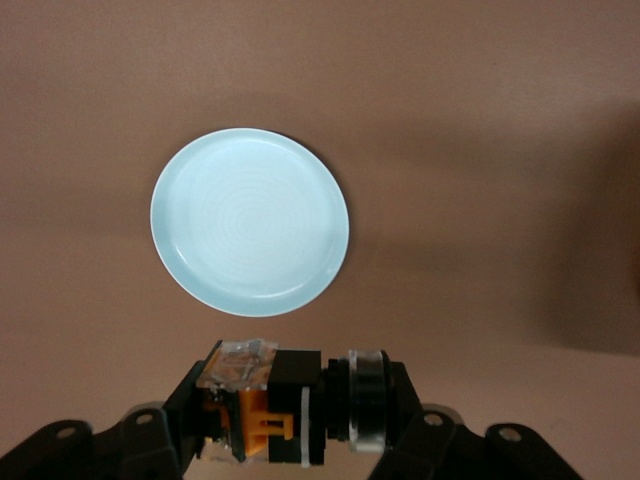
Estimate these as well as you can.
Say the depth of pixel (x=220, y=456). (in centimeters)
12.5 cm
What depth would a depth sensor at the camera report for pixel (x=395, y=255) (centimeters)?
39.0 cm
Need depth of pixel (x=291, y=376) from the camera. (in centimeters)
12.6 cm
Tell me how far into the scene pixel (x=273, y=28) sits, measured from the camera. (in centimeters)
31.8 cm
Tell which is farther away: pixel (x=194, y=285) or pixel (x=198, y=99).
pixel (x=194, y=285)
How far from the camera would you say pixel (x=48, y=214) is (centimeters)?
38.0 cm
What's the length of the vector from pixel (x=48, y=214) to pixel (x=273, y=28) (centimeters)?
28.1 cm
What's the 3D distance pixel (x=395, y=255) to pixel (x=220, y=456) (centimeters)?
29.1 cm
